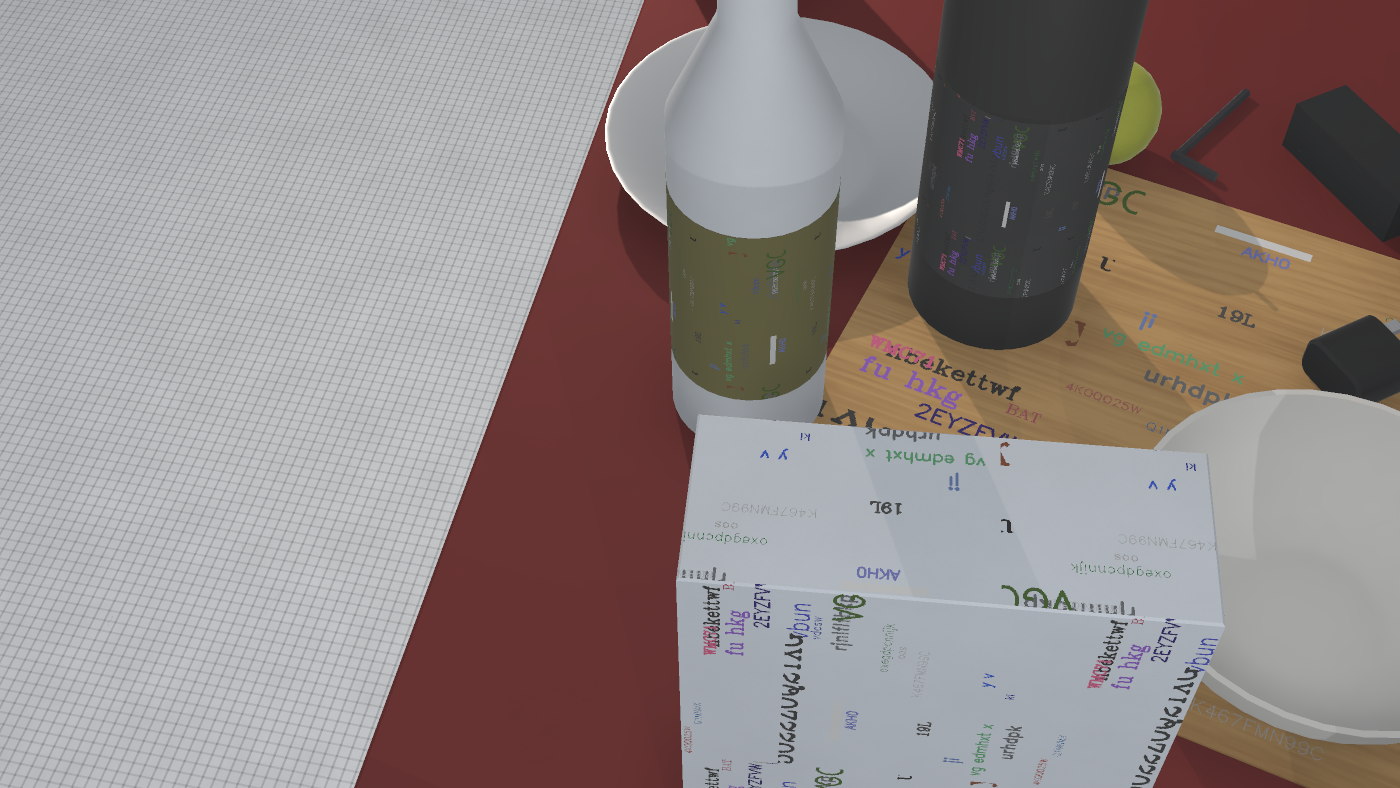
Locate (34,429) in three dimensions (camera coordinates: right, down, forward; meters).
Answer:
(-0.757, 0.040, 1.940)

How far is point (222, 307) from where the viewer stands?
2053mm

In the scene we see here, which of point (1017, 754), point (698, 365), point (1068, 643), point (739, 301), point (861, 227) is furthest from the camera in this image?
point (861, 227)

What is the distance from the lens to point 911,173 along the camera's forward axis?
0.937m

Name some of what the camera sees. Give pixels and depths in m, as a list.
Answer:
- hex key [1202, 133]: 0.968 m
- box [938, 608]: 0.522 m

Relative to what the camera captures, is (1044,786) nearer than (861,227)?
Yes

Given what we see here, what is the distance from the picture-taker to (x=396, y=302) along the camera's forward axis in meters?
2.056

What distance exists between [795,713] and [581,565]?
0.232 meters

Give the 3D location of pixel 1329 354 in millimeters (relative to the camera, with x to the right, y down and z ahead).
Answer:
(310, -19, 839)

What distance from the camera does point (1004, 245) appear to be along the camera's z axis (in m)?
0.814

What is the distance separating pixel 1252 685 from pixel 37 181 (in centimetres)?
185.3

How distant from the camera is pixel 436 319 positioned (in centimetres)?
203.9

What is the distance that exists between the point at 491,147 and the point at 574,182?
129 millimetres

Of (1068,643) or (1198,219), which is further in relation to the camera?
(1198,219)

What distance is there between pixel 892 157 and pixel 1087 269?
0.127 metres

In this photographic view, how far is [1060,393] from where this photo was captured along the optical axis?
85.6 cm

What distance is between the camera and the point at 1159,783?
0.726 meters

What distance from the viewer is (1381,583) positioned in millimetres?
780
